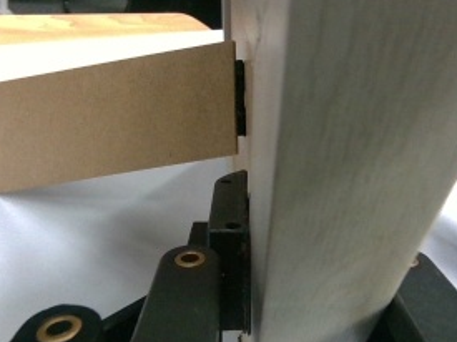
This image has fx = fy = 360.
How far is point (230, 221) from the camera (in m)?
0.086
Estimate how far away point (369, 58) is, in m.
0.036
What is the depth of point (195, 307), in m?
0.061
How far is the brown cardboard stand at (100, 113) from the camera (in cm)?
17.3
